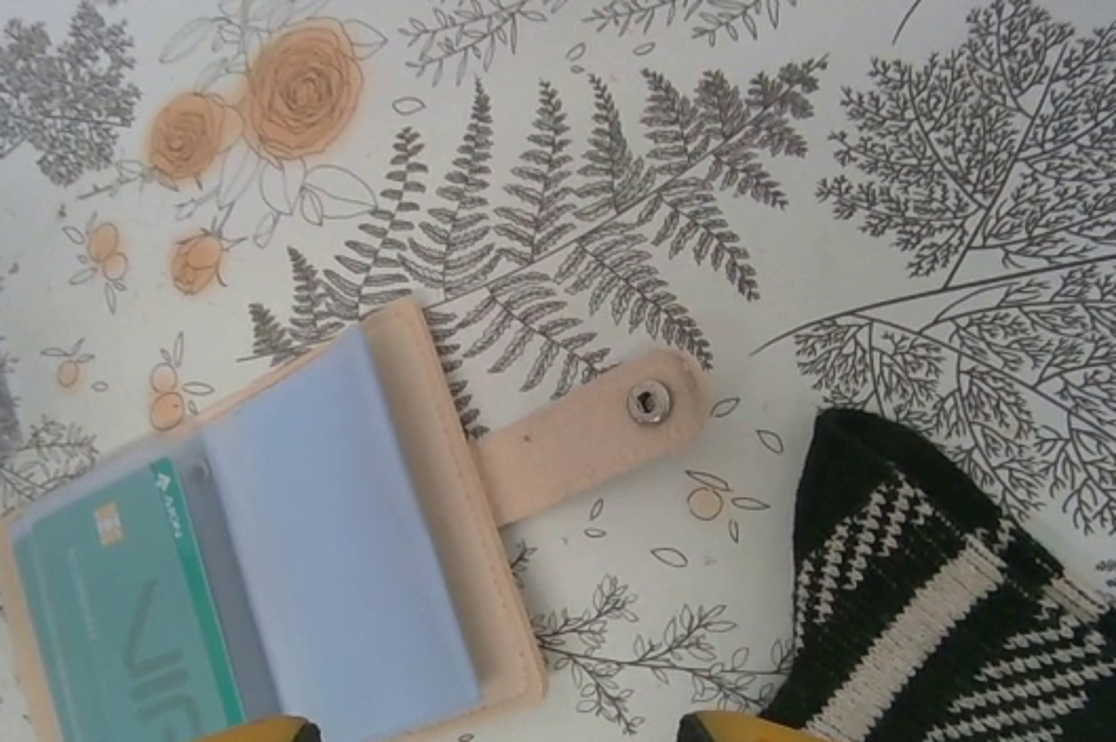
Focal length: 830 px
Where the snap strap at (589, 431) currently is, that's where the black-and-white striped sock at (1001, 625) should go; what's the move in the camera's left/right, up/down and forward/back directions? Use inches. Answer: 2.8 left; 1.4 up; 1.7 forward
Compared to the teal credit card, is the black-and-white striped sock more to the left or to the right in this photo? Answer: right
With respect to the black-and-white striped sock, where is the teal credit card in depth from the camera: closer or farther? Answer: farther
